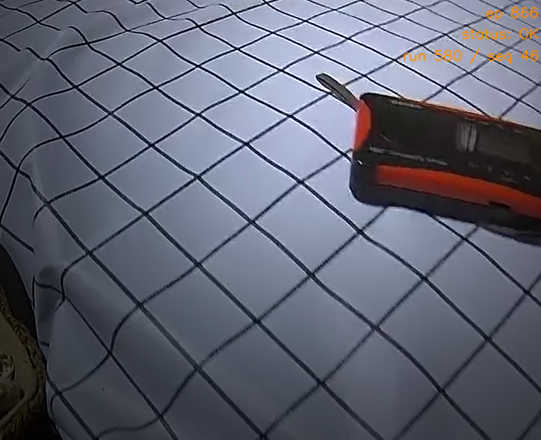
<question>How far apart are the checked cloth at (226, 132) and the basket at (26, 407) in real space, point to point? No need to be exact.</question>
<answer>0.19m</answer>
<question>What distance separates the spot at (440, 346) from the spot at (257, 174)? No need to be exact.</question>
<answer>0.13m</answer>
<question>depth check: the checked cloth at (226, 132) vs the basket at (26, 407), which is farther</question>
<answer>the checked cloth</answer>
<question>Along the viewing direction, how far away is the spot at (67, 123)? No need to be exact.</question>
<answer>0.34m</answer>
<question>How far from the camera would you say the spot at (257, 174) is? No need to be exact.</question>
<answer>0.31m</answer>
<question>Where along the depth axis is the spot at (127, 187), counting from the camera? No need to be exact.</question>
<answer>0.31m</answer>
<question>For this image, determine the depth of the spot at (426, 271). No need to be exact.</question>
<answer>0.27m</answer>
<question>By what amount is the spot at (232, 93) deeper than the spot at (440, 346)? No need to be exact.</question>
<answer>0.11m</answer>
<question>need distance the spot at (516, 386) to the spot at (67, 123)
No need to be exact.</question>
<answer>0.28m</answer>
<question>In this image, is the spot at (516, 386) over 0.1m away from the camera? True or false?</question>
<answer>true</answer>
